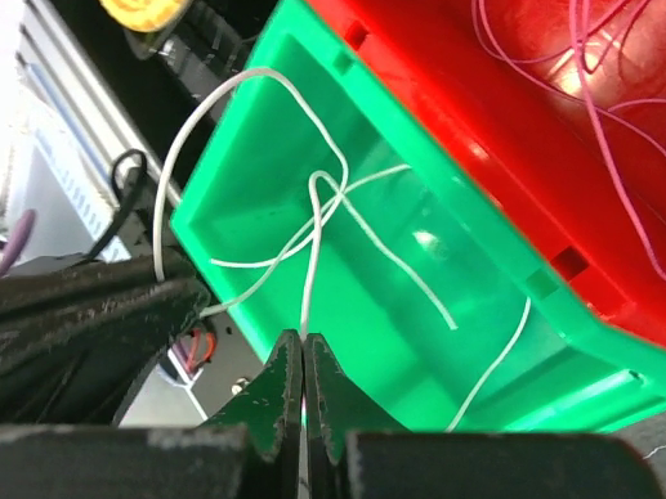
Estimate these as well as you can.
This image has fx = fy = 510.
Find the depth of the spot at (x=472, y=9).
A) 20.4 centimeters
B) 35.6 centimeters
A) 20.4 centimeters
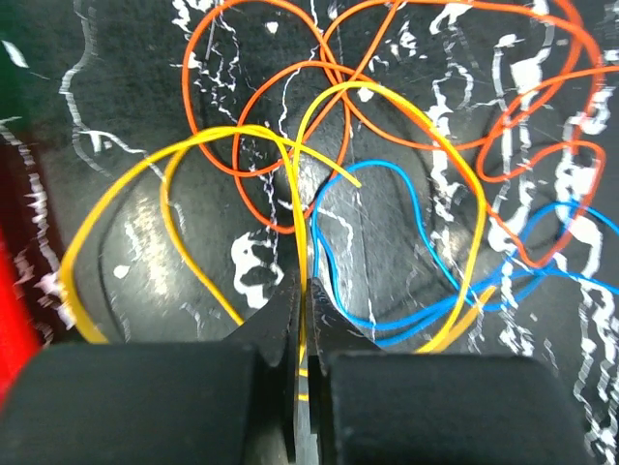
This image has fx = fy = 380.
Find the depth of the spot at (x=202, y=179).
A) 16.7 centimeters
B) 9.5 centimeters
A) 16.7 centimeters
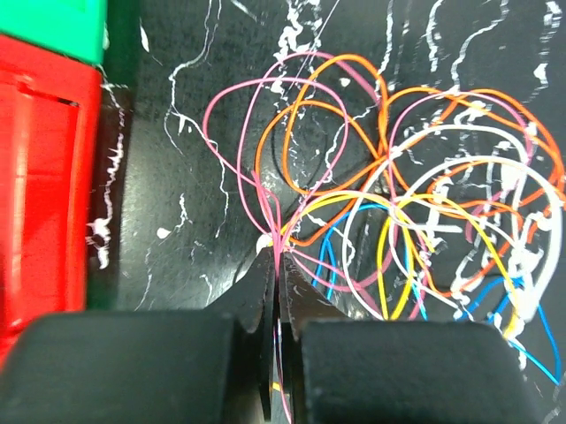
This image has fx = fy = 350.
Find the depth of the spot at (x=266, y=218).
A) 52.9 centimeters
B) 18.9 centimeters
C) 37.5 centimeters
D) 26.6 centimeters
B) 18.9 centimeters
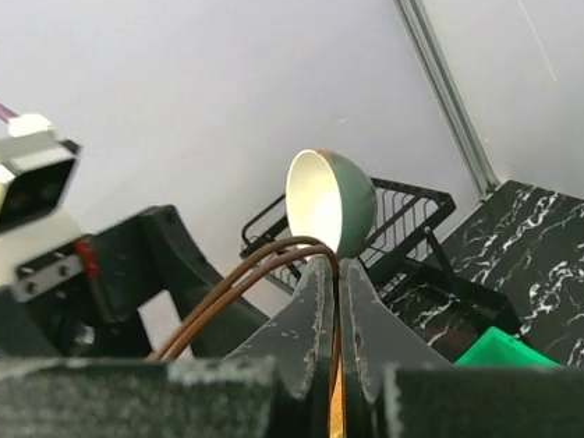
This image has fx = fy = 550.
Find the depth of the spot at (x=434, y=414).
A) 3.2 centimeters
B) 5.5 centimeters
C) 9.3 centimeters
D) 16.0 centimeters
A) 3.2 centimeters
